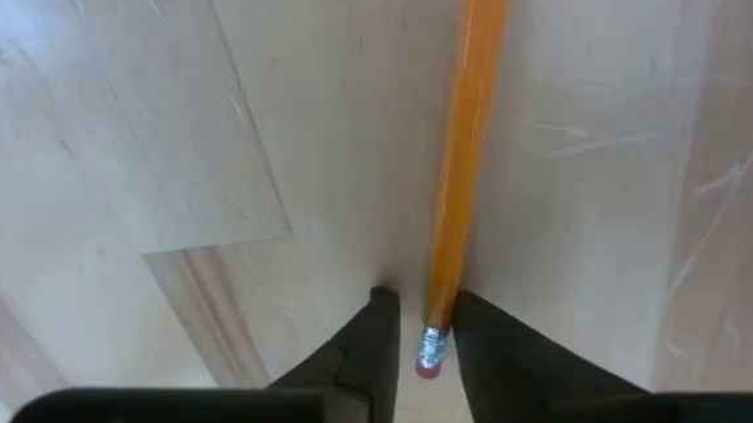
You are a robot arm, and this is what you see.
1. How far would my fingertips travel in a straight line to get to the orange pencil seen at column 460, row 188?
3.3 centimetres.
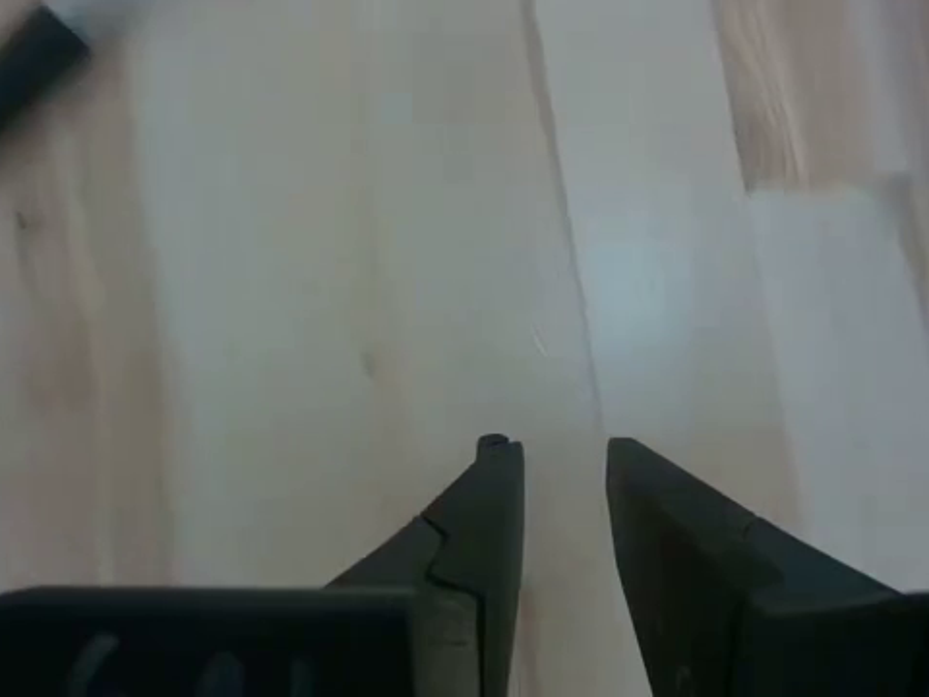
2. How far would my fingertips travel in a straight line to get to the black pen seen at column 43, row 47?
14.2 centimetres.
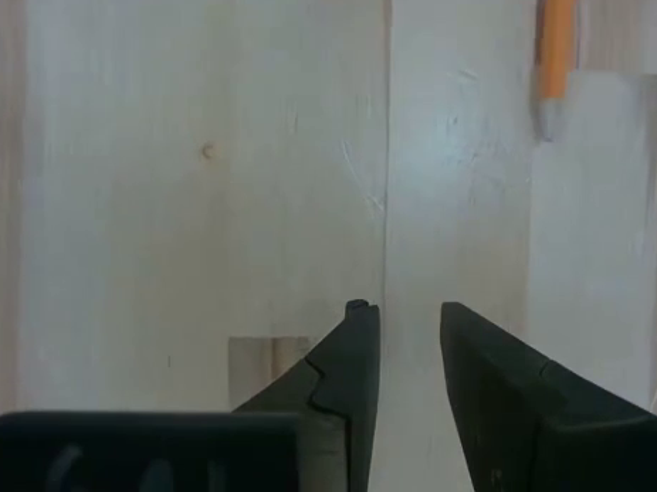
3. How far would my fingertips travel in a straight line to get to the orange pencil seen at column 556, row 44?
9.2 centimetres.
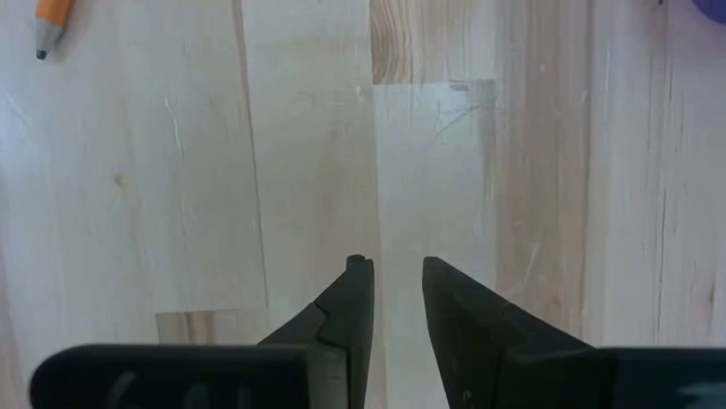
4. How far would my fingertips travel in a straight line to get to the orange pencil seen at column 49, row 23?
14.0 centimetres.
